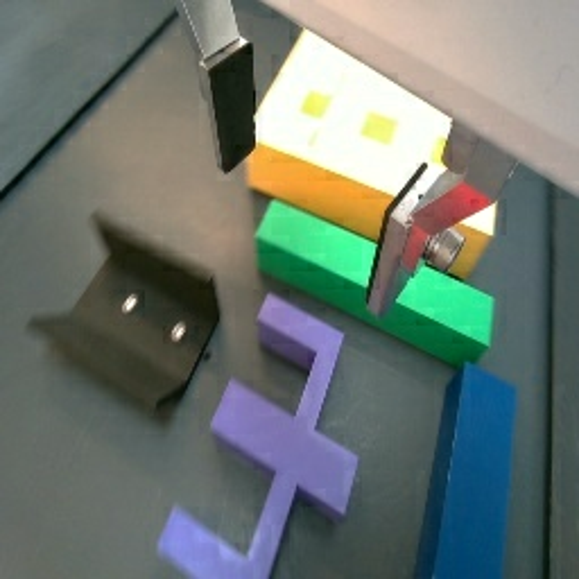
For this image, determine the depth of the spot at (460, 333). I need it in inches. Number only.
10.8
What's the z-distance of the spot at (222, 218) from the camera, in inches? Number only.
14.3
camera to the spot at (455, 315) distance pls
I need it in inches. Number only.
11.0
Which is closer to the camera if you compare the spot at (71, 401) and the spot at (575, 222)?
spot at (71, 401)
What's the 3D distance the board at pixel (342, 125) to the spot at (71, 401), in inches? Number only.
12.0
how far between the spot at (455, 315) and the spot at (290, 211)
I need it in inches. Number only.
6.0
